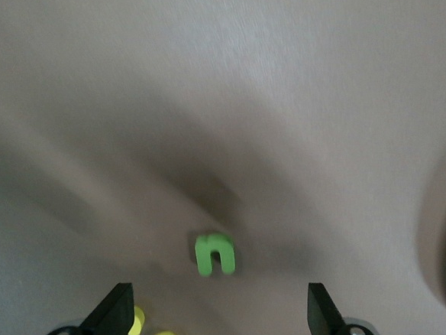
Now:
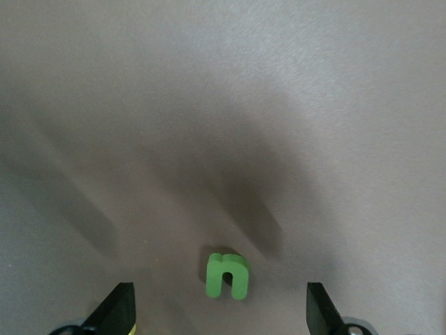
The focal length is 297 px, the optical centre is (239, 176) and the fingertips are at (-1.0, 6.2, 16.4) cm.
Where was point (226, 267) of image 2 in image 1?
[212, 247]
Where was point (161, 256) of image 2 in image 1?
[153, 244]
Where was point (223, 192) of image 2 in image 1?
[205, 183]
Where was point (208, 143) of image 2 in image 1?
[188, 140]
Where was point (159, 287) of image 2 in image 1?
[156, 275]
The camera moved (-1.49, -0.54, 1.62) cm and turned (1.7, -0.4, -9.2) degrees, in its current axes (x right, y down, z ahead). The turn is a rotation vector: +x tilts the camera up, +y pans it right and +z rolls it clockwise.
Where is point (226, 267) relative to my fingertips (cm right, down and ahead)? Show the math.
Match in image 1: (212, 247)
Lens distortion: small
Corrected for the turn = (212, 247) rotated by (-1.7, 0.4, 9.2) degrees = (202, 251)
Parallax in x = 202 − 226 = -24 px
Pixels from centre = 202 − 239 = -37 px
Depth = (focal length × move right − pixels from centre × move ahead) ÷ parallax = (297 × (-1.49) − (-37) × 1.62) ÷ (-24) = (-442.53 − (-59.94)) ÷ (-24) = -382.59 ÷ (-24) = 15.9 cm
Right of the camera = (x − centre x) × depth ÷ focal length = (226 − 239) × 15.9 ÷ 297 = -0.7 cm
Down from the camera = (y − centre y) × depth ÷ focal length = (267 − 176) × 15.9 ÷ 297 = 4.9 cm
Offset = (right, down, depth) − fingertips = (-0.7, 4.9, 15.9) − (-1.0, 6.2, 16.4) = (0.3, -1.3, -0.5) cm
Between the fingers? maybe
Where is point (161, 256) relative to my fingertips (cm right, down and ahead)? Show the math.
Match in image 1: (153, 244)
Lens distortion: small
Corrected for the turn = (153, 244) rotated by (-1.7, 0.4, 9.2) degrees = (144, 239)
Parallax in x = 144 − 161 = -17 px
Pixels from centre = 144 − 239 = -95 px
Depth = (focal length × move right − pixels from centre × move ahead) ÷ parallax = (297 × (-1.49) − (-95) × 1.62) ÷ (-17) = (-442.53 − (-153.9)) ÷ (-17) = -288.63 ÷ (-17) = 17.0 cm
Right of the camera = (x − centre x) × depth ÷ focal length = (161 − 239) × 17.0 ÷ 297 = -4.5 cm
Down from the camera = (y − centre y) × depth ÷ focal length = (256 − 176) × 17.0 ÷ 297 = 4.6 cm
Offset = (right, down, depth) − fingertips = (-4.5, 4.6, 17.0) − (-1.0, 6.2, 16.4) = (-3.5, -1.6, 0.6) cm
Between the fingers? maybe
